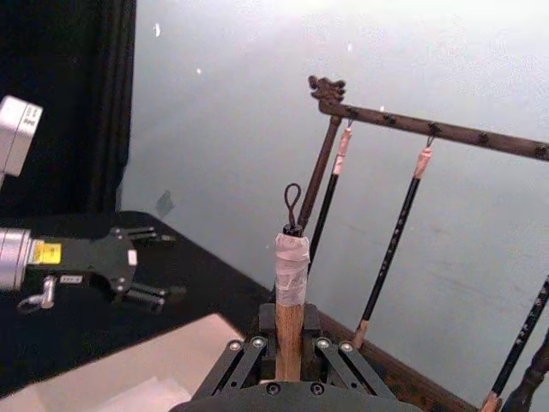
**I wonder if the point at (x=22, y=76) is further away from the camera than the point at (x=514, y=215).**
Yes.

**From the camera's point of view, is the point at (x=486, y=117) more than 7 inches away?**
Yes.

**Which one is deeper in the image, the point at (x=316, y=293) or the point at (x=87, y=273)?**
point at (x=316, y=293)

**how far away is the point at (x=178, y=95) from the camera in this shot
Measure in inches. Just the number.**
30.9

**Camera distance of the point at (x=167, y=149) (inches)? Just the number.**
32.4

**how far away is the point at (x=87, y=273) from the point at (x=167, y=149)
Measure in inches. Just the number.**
21.3

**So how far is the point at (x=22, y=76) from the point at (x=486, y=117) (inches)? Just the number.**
36.7

